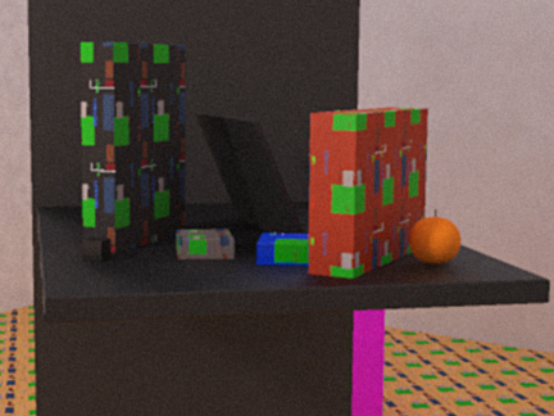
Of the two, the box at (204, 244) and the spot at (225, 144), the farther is the spot at (225, 144).
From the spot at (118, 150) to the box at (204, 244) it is 0.2 meters.
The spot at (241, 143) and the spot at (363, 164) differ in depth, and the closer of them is the spot at (363, 164).
